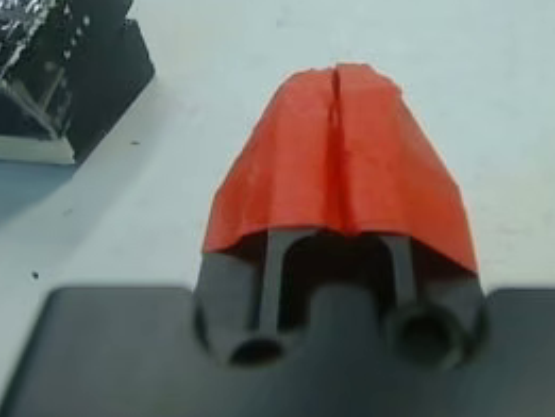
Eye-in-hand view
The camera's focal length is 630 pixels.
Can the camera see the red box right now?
no

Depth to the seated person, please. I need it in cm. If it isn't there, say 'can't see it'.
can't see it

